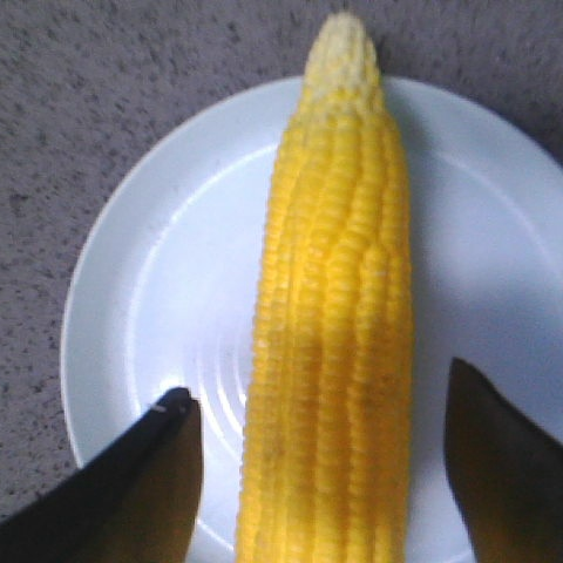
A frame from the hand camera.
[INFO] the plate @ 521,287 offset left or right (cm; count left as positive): -6.2
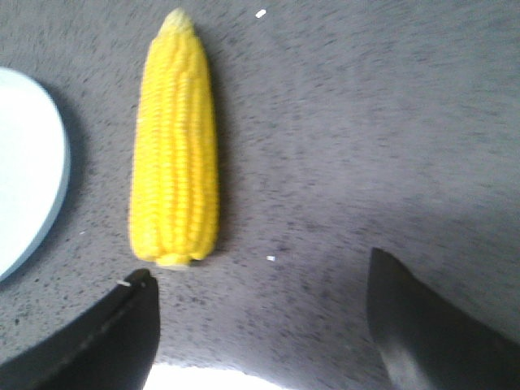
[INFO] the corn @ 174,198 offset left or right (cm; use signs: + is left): 5.1
